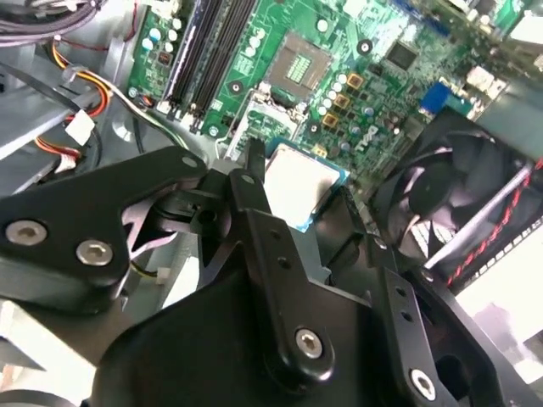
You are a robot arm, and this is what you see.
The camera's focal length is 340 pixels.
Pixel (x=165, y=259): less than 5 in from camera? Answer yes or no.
No
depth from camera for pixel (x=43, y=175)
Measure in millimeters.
237 mm
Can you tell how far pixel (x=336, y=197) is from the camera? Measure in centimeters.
15.0 cm
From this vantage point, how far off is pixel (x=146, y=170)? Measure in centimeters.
9.4 cm
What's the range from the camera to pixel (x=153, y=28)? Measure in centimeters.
25.0 cm
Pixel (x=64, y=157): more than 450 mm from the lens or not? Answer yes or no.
No
